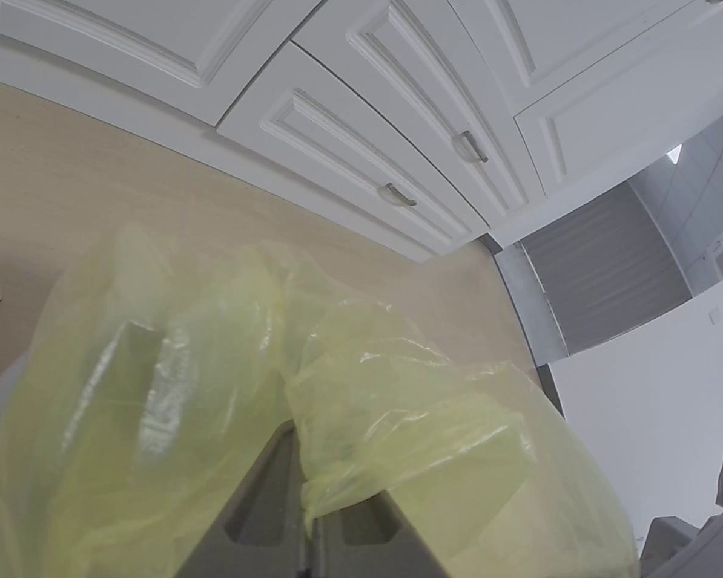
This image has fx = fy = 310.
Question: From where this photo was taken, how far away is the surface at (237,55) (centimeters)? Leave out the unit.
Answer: 31.7

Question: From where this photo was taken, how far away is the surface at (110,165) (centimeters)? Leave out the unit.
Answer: 32.8

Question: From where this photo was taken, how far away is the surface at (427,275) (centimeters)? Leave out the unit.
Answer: 109.2

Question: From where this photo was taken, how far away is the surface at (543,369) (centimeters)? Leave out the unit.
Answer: 207.5

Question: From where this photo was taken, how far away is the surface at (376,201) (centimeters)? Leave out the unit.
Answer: 68.1

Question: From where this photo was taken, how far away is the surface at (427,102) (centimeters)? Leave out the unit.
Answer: 46.2

